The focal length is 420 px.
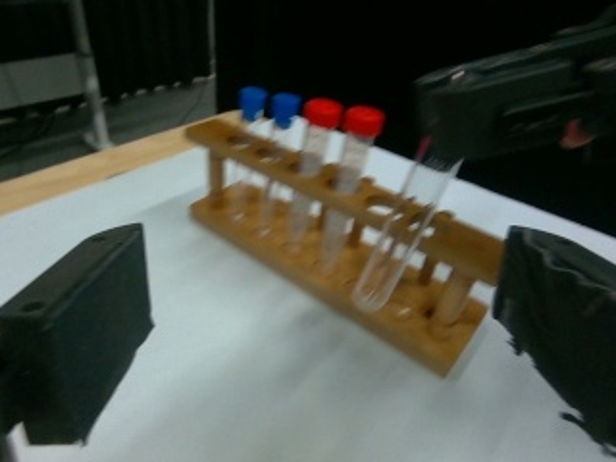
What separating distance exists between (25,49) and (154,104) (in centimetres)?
63.8

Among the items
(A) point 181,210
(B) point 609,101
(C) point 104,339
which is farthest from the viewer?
(A) point 181,210

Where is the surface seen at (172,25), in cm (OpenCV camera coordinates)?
(-72.6, -109.5, 218.5)

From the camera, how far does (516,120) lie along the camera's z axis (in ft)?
0.423

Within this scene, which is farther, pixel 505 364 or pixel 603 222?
pixel 603 222

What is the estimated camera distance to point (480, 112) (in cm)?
13.0

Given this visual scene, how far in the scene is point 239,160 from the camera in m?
0.294

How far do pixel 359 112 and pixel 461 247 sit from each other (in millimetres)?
96

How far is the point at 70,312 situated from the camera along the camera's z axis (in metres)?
0.069

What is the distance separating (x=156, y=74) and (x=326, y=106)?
2299mm

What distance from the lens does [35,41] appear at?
167.8 cm

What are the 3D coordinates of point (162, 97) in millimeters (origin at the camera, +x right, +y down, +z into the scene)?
(-815, -749, 2292)

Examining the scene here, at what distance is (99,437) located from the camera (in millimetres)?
207

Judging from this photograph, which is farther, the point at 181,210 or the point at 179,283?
the point at 181,210

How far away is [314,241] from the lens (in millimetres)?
335

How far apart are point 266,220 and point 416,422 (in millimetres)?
179

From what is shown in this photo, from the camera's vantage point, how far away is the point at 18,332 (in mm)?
63

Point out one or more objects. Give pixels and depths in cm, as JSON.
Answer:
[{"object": "long wooden test-tube rack", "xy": [337, 260], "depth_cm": 31.6}]
